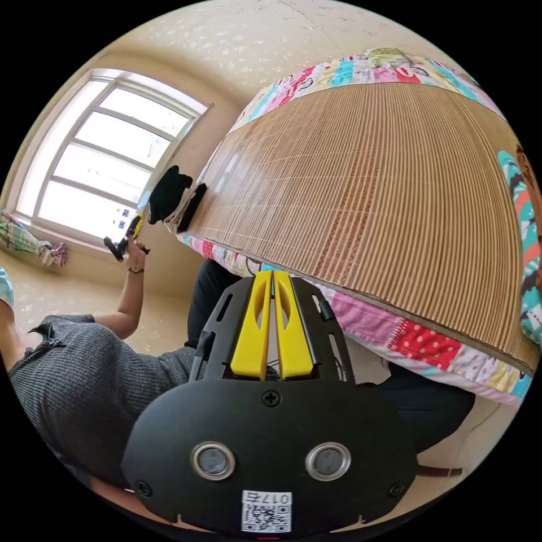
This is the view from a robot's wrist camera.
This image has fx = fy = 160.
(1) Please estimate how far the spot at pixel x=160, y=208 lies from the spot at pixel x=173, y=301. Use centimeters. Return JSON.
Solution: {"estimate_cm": 112.9}
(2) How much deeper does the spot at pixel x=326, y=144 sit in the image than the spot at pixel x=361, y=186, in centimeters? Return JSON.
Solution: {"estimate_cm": 7.3}
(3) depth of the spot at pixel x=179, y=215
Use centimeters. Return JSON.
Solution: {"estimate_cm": 83.9}
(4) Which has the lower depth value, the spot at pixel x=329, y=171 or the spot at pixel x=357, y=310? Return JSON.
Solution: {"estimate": "spot at pixel x=357, y=310"}
